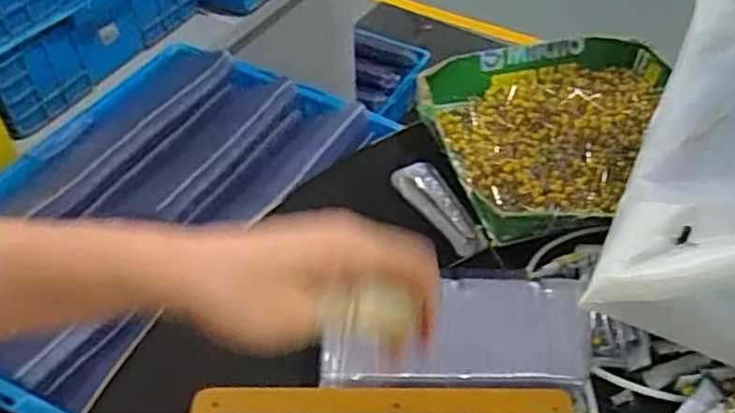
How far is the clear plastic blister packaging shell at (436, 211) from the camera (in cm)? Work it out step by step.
Endpoints: (404, 166), (479, 252)
Real span ~ 9.3 cm
Span in the image = sqrt((479 - 404)**2 + (252 - 166)**2) = 114 px
Focal length ~ 690 px
Distance from the camera = focal length * real span / span in the image = 690 * 9.3 / 114 = 56.3 cm
